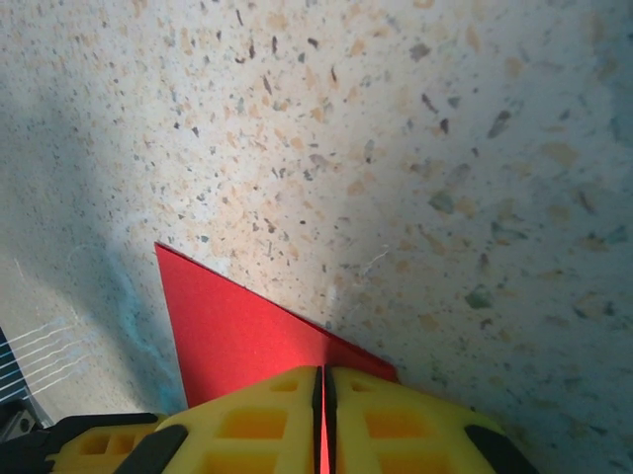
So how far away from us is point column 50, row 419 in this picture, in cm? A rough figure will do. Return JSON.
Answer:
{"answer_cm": 58}
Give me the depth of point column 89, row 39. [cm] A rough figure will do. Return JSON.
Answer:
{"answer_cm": 12}
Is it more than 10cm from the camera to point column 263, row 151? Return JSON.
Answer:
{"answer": false}
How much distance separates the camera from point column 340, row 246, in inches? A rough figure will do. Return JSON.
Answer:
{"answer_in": 3}
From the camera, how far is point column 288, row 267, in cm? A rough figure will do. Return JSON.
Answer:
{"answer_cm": 9}
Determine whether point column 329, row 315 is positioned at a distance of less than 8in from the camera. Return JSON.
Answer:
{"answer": true}
